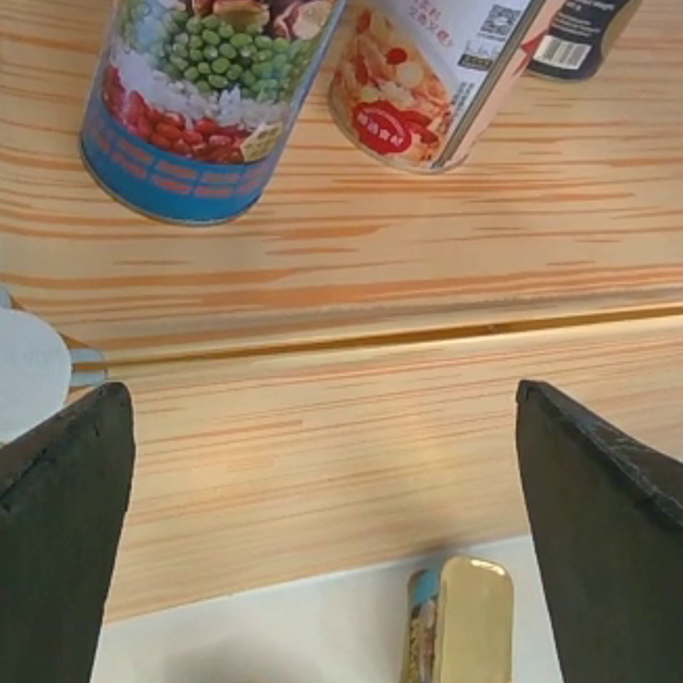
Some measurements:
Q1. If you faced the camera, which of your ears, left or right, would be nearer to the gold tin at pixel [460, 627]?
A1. left

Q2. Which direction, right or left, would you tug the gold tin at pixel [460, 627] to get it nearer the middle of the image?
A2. left

